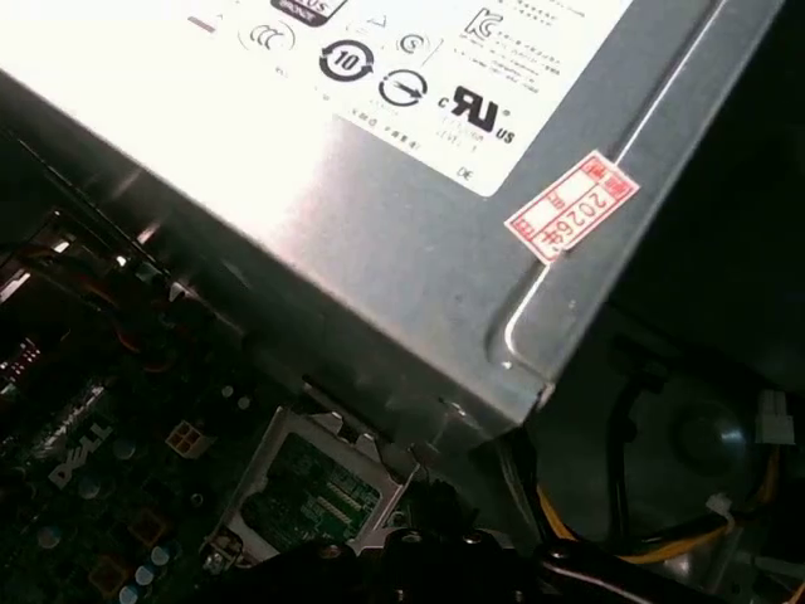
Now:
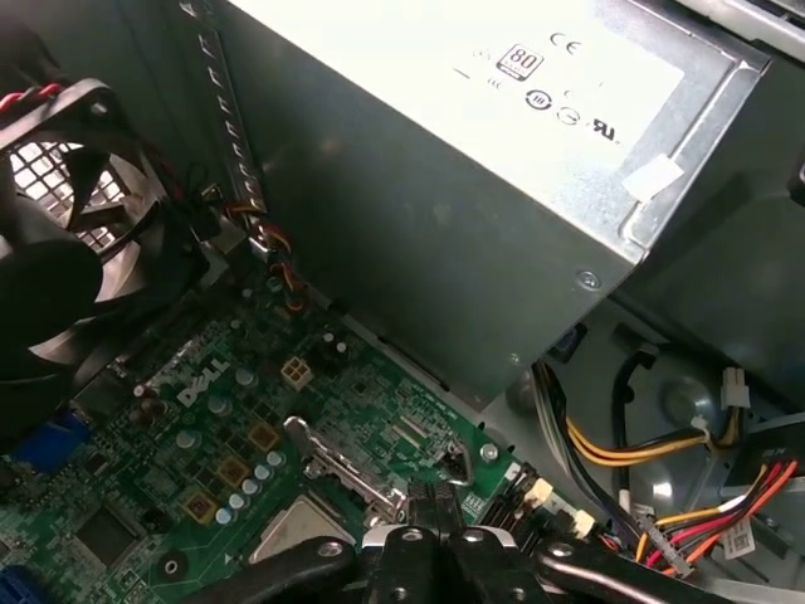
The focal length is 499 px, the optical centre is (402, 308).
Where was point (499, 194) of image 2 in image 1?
[268, 263]
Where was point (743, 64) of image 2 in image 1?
out of view
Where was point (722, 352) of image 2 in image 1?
[755, 370]
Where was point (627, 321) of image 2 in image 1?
[626, 331]
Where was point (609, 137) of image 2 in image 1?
[484, 124]
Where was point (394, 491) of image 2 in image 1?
hidden
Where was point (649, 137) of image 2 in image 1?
[568, 119]
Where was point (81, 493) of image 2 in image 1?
out of view
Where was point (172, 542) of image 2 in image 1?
out of view
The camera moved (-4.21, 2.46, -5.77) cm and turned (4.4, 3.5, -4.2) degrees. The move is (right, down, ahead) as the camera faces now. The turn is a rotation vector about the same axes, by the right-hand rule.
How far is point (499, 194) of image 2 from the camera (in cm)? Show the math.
Match in image 1: (268, 263)
Lens distortion: small
Corrected for the turn = (268, 263) rotated by (-4.4, -3.5, 4.2) degrees = (238, 290)
Parallax in x = 238 − 499 = -261 px
Pixels from centre = 238 − 402 = -164 px
Depth = (focal length × move right − pixels from centre × move ahead) ÷ parallax = (499 × (-4.21) − (-164) × (-5.77)) ÷ (-261) = (-2100.79 − 946.28) ÷ (-261) = -3047.07 ÷ (-261) = 11.7 cm
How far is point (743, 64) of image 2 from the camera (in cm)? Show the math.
Match in image 1: out of view, so can't triangulate
Depth by eye ≈ 13.2 cm
